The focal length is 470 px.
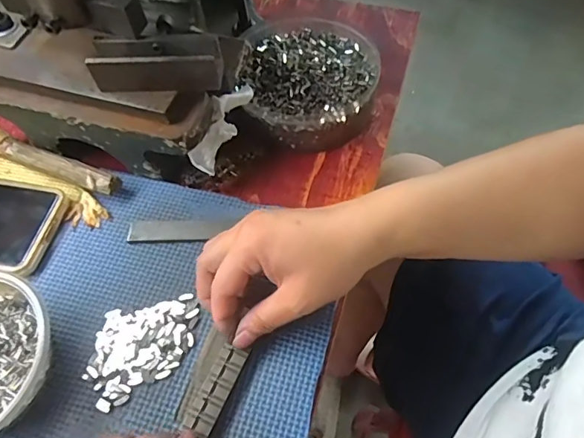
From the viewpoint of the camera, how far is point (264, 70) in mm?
429

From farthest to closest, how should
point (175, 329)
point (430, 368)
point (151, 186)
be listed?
point (430, 368) → point (151, 186) → point (175, 329)

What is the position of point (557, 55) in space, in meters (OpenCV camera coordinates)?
(0.919, -0.565, 1.584)

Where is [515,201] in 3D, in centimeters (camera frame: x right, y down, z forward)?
(14.7, -1.2, 30.3)

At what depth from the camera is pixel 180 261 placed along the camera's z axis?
36.7 cm

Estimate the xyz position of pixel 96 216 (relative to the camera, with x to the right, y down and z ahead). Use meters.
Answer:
(-0.160, -0.002, 0.391)

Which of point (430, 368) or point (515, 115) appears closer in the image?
point (430, 368)

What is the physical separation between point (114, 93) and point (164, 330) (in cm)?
17.9

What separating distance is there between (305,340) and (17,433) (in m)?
0.20

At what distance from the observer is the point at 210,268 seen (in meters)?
0.31

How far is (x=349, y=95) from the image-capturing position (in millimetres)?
408

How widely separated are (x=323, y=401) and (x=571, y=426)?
34.12 inches

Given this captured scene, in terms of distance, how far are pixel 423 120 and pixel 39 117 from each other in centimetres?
131.9

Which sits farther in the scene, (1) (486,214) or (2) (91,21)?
(2) (91,21)

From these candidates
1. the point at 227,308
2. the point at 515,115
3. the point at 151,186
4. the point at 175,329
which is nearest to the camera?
the point at 227,308

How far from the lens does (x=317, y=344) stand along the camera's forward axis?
32.7 cm

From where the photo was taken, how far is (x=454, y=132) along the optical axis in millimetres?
1517

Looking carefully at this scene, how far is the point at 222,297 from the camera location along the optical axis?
11.59 inches

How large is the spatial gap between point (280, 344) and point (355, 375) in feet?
2.60

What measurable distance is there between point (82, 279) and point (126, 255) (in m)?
0.04

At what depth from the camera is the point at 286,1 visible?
21.50 inches

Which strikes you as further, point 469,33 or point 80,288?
point 469,33

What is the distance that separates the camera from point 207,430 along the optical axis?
294 millimetres
